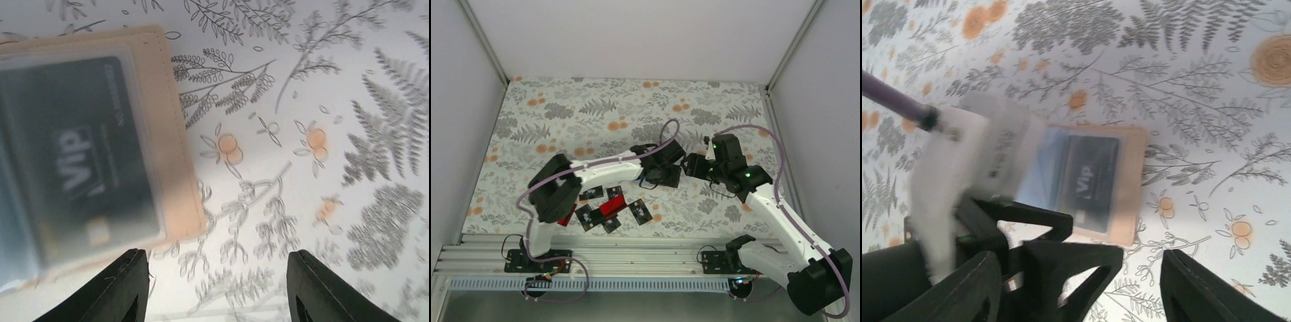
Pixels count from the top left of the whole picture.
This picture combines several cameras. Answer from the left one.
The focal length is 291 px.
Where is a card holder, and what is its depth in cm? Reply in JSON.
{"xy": [180, 174], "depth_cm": 14.8}
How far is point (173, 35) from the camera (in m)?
0.144
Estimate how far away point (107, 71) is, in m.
0.135
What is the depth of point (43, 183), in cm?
12.6
